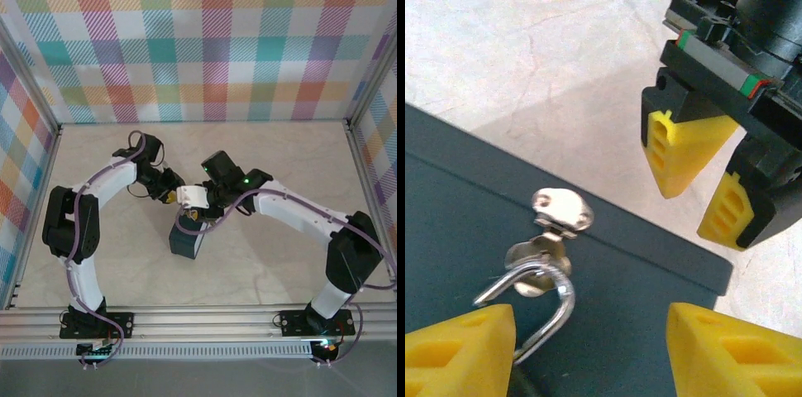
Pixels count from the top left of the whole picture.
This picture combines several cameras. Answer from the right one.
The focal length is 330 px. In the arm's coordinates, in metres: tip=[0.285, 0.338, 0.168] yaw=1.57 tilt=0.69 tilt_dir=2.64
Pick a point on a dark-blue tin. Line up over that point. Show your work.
Dark-blue tin: at (416, 240)
Spot straight below the gripper: (567, 308)
Error right in the image ≈ -0.049 m
Error up in the image ≈ 0.024 m
Image right, in the arm's axes = (cos(yaw), sin(yaw)) = (cos(1.57), sin(1.57)) = (0.001, 1.000)
Image up, in the arm's axes = (-sin(yaw), cos(yaw)) = (-1.000, 0.001)
Move = error right * image right + error up * image up = -0.049 * (0.001, 1.000) + 0.024 * (-1.000, 0.001) = (-0.024, -0.049) m
New position = tip + move = (0.285, 0.338) + (-0.024, -0.049) = (0.261, 0.289) m
Length of the move = sqrt((-0.024)^2 + (-0.049)^2) = 0.055 m
Lined up before moving (within 0.02 m)? 0.055 >= 0.02, so no
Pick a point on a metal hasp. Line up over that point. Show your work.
Metal hasp: at (560, 209)
Spot straight below the gripper: (567, 308)
Error right in the image ≈ -0.002 m
Error up in the image ≈ 0.034 m
Image right, in the arm's axes = (cos(yaw), sin(yaw)) = (cos(1.57), sin(1.57)) = (0.001, 1.000)
Image up, in the arm's axes = (-sin(yaw), cos(yaw)) = (-1.000, 0.001)
Move = error right * image right + error up * image up = -0.002 * (0.001, 1.000) + 0.034 * (-1.000, 0.001) = (-0.034, -0.002) m
New position = tip + move = (0.285, 0.338) + (-0.034, -0.002) = (0.251, 0.336) m
Length of the move = sqrt((-0.034)^2 + (-0.002)^2) = 0.034 m
Lined up before moving (within 0.02 m)? 0.034 >= 0.02, so no
